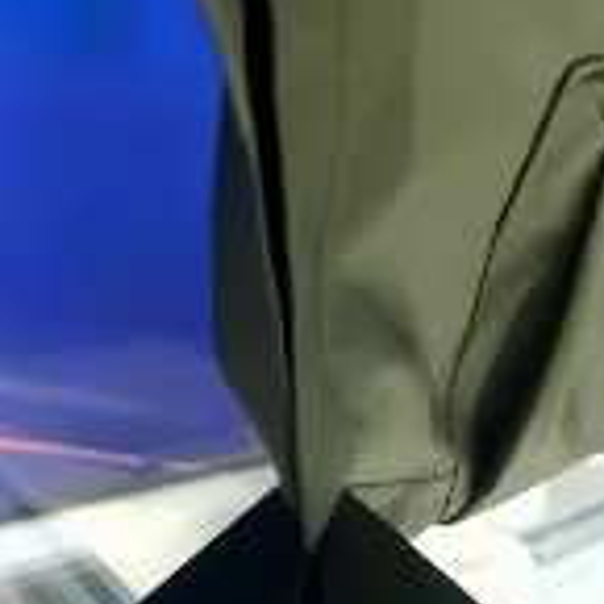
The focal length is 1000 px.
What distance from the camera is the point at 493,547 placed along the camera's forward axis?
0.341 m

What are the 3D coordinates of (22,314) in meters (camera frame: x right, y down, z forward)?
(-0.048, 0.002, 0.173)

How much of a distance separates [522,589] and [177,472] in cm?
20.5

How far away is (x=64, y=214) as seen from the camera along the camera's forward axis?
172 mm

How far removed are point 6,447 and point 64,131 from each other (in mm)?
58

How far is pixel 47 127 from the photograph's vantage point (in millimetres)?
166

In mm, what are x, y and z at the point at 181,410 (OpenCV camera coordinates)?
(-24, 22, 202)

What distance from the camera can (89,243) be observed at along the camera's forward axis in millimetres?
176

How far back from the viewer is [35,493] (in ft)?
0.612

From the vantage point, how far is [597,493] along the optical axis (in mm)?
383

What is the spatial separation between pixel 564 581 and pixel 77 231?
28.5 centimetres

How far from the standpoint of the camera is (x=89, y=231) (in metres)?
0.175

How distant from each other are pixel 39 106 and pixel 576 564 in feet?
1.000

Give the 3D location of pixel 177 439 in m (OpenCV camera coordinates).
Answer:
(-0.026, 0.028, 0.204)

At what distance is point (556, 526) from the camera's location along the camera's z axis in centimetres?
36.8

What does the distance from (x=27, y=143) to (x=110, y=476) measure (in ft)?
0.227

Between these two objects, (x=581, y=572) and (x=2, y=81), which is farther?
(x=581, y=572)

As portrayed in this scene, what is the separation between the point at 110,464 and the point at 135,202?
53 mm

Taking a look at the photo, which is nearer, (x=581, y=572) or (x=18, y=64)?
(x=18, y=64)

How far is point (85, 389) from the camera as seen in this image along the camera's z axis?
0.608 ft
